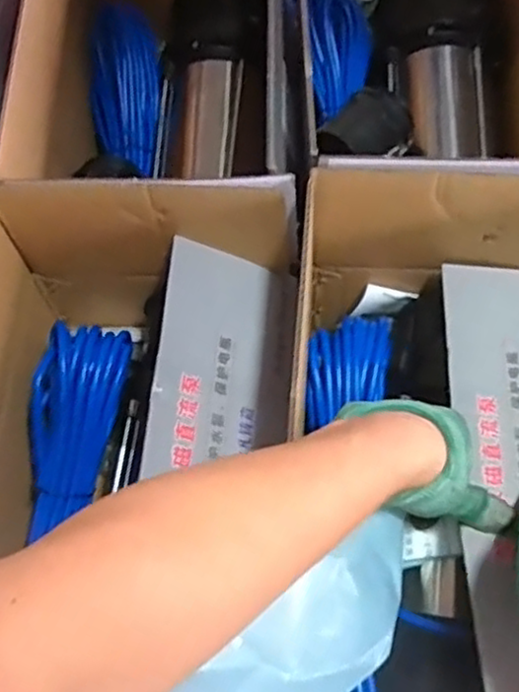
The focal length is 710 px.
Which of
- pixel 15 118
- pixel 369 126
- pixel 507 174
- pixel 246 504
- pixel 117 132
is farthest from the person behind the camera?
pixel 117 132

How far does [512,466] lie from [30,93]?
1.598ft

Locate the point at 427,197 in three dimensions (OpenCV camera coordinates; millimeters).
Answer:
(126, -111, 532)

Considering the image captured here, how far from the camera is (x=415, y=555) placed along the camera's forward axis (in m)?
0.53

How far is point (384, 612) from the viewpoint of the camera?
411mm

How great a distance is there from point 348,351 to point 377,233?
0.334 ft

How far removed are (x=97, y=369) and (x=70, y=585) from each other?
1.132 ft

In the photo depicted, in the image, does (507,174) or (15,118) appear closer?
(507,174)

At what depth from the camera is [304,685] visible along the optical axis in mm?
355

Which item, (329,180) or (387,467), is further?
(329,180)

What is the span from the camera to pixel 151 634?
0.27 m

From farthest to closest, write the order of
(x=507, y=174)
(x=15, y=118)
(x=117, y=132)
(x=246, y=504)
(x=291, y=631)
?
1. (x=117, y=132)
2. (x=15, y=118)
3. (x=507, y=174)
4. (x=291, y=631)
5. (x=246, y=504)

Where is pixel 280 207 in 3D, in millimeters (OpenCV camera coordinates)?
(16, -102, 528)

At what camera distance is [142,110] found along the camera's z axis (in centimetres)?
78.0

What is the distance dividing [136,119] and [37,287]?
0.25 metres

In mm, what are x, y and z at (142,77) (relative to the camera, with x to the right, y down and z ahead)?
(-127, -292, 788)

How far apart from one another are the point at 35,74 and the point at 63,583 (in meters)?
0.49

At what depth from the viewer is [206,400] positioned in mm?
518

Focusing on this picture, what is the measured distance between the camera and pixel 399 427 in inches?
15.70

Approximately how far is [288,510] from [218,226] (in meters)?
0.28

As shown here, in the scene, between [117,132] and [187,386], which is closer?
[187,386]

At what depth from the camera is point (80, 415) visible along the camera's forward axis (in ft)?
1.88

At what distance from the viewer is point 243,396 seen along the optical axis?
53.5cm
